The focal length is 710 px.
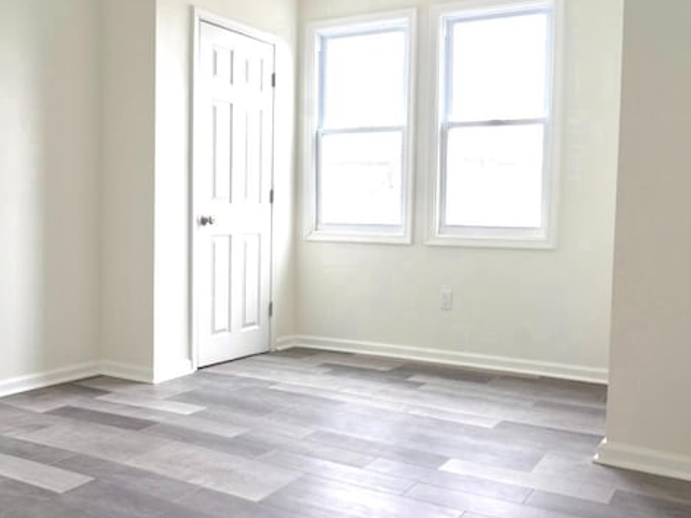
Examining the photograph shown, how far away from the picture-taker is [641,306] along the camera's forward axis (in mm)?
2777

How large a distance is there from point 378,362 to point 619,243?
88.9 inches

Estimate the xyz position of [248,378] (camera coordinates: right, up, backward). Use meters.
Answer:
(-0.57, -0.70, -4.22)

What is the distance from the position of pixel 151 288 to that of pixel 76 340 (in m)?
0.56

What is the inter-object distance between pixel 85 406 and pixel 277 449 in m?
1.19

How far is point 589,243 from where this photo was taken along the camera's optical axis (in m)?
4.25

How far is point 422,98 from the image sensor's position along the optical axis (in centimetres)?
476

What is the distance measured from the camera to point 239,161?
4.67 m

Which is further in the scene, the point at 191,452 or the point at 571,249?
the point at 571,249

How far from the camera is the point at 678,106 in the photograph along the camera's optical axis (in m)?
2.67

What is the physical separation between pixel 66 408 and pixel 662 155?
9.59 feet

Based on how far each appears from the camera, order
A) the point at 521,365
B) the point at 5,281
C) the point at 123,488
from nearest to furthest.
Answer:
the point at 123,488
the point at 5,281
the point at 521,365

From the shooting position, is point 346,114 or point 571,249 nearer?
point 571,249

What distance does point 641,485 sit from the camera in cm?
263

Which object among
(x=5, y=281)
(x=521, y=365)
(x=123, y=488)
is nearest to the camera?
(x=123, y=488)

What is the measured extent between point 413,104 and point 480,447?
2524mm

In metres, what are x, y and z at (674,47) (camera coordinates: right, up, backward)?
(1.23, 0.79, -2.67)

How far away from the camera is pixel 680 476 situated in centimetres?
270

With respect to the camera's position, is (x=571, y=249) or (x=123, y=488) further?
(x=571, y=249)

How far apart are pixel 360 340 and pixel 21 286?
2251 mm

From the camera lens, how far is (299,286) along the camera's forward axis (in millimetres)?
5285

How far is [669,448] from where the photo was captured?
9.01ft

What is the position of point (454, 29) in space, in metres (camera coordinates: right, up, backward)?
(0.72, 1.51, -4.68)
